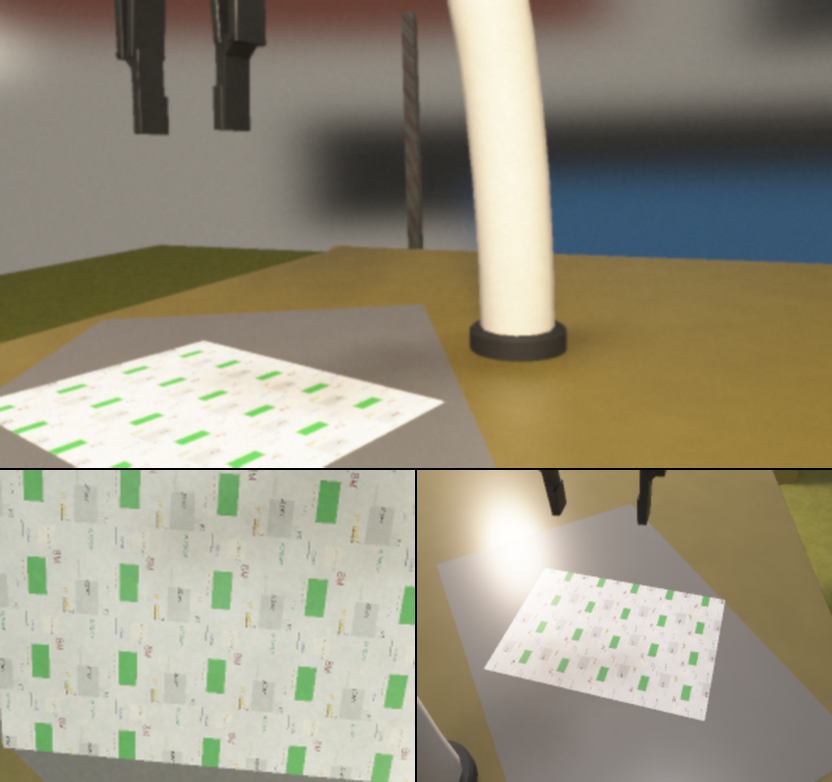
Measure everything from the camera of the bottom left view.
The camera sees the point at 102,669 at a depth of 35.7 cm.
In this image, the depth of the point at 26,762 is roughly 38.6 cm.
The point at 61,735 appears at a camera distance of 37.6 cm.
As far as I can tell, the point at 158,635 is 34.6 cm from the camera.
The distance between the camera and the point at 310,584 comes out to 32.8 cm.
